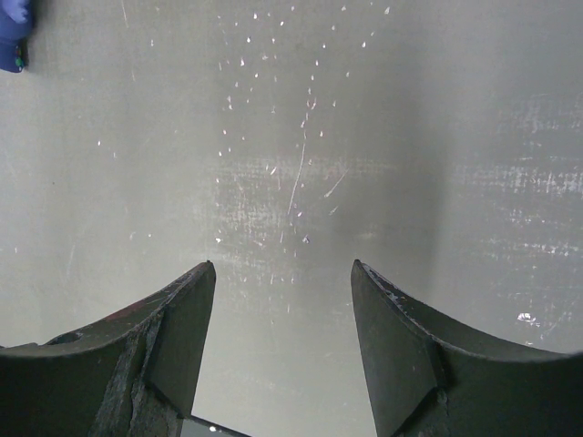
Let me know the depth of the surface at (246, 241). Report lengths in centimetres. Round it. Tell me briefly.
Somewhere near 21 cm.

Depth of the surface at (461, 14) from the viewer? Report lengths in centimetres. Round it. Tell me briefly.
15 cm, roughly.

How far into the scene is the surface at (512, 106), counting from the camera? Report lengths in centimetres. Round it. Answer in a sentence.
That's 15 cm.

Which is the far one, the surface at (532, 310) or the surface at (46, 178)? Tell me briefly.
Probably the surface at (46, 178).

